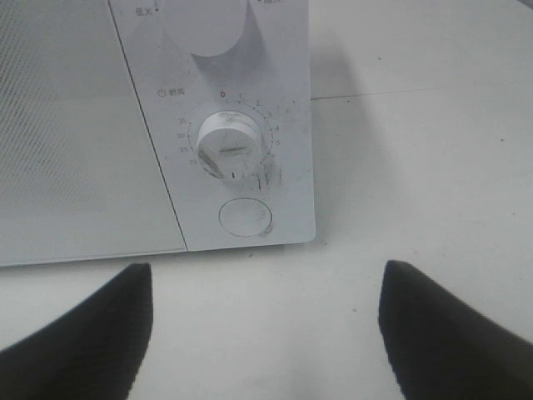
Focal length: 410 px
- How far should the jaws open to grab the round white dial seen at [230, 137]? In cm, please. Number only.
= 3.5
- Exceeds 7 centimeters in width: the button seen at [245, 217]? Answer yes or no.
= No.
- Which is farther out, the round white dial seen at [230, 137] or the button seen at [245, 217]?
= button
